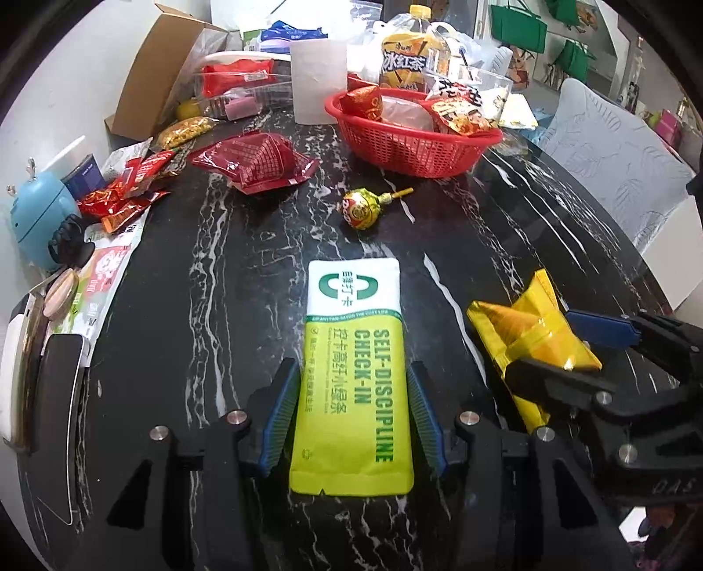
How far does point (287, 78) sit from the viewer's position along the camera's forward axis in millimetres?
347

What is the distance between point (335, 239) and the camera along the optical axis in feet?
0.591

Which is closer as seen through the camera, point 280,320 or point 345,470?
point 345,470

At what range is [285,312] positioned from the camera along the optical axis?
14.7 centimetres

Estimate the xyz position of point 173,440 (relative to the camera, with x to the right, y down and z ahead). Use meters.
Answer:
(-0.056, 0.045, 0.063)

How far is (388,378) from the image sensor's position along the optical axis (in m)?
0.116

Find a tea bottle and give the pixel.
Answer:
[404, 57]

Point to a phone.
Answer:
[57, 421]

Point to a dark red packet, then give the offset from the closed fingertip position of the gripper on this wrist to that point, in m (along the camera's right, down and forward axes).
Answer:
(259, 162), offset (-0.067, -0.135, 0.044)

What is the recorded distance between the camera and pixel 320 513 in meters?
0.089

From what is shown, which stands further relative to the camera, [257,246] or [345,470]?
[257,246]

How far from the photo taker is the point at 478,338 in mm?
139

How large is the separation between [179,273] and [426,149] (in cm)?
20.6

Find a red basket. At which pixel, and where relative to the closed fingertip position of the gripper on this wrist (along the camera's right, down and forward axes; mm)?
(408,145), offset (46, -154, 54)

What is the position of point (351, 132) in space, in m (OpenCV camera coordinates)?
(0.001, -0.143, 0.203)

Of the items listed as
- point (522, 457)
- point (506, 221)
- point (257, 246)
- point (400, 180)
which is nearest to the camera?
point (522, 457)

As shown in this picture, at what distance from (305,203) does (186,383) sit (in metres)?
0.156

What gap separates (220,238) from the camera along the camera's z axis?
7.11 inches

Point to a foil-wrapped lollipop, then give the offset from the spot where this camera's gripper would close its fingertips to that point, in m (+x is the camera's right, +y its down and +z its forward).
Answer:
(364, 208), offset (0.009, -0.092, 0.038)

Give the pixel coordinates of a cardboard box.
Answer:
[162, 66]

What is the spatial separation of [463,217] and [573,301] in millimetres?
114

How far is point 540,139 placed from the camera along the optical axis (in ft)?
1.652

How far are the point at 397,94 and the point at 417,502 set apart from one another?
38.7 centimetres
